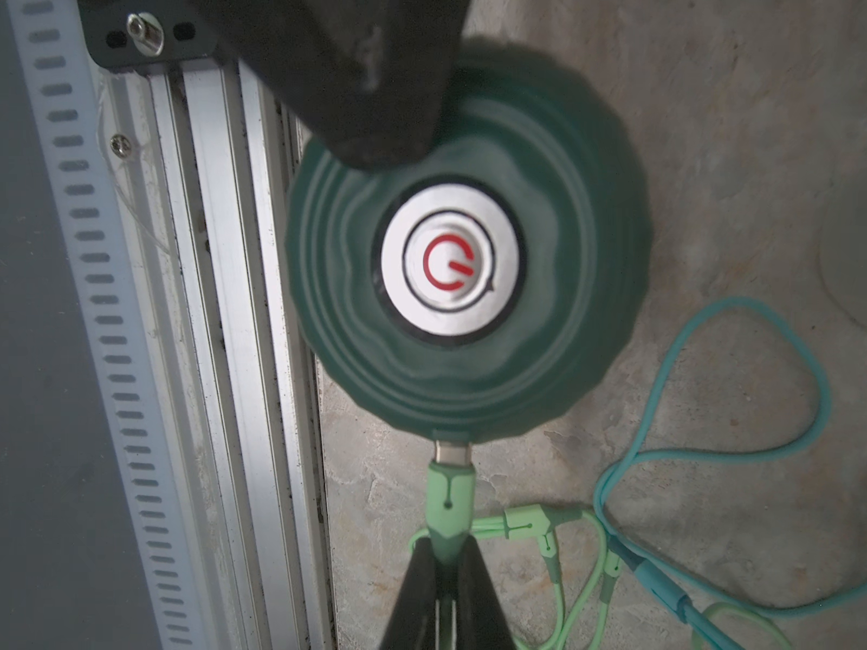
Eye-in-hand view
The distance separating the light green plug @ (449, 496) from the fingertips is 2.4 cm.
